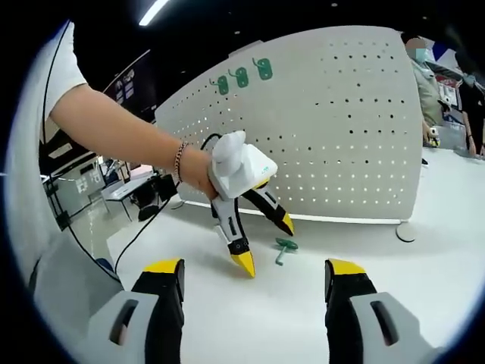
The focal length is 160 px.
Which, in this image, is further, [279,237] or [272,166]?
[279,237]

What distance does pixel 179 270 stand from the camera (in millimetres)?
90

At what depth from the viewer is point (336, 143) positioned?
0.238 metres

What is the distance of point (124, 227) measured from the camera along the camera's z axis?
1.588ft

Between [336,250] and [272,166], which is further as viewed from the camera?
[336,250]

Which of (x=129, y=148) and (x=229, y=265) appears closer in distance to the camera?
(x=129, y=148)

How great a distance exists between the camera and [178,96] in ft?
1.232

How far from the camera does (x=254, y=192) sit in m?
0.265

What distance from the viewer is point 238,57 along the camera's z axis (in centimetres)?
24.9

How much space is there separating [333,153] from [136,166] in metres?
1.004

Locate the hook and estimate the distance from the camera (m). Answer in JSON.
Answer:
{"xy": [283, 248], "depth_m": 0.259}

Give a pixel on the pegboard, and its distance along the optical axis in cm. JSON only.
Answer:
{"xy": [333, 128], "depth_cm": 23.0}

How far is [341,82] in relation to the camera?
0.187 m

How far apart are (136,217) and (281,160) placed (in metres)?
0.634

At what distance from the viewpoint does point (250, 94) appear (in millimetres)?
278

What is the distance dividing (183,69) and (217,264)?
12.363ft

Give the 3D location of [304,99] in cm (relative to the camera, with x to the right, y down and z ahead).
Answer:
(8.9, -14.7, 23.3)

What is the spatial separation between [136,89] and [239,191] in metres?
0.814

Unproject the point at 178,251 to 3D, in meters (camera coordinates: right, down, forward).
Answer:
(-0.165, 0.150, 0.313)
